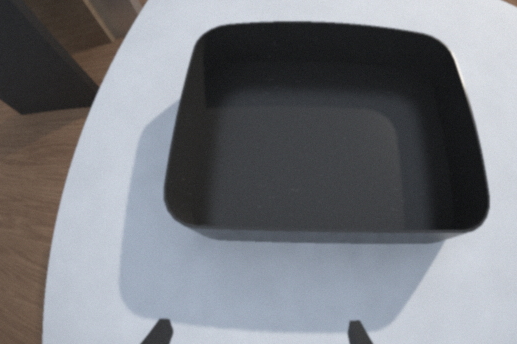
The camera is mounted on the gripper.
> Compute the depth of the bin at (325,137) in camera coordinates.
About 0.274 metres from the camera.
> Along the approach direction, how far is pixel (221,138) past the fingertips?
Estimated 0.216 metres.
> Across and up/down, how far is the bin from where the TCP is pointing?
Slide 0.049 metres to the right and 0.028 metres up.
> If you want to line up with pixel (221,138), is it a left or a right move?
left
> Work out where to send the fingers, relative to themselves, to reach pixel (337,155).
To get to pixel (337,155): 0.059 metres to the right, 0.013 metres up and 0.200 metres forward.
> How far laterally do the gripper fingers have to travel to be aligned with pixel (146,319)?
About 0.122 metres to the left.
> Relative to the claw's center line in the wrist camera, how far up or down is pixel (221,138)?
Moving 0.027 metres up aligns it.
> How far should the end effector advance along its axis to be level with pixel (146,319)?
About 0.115 metres along the axis.
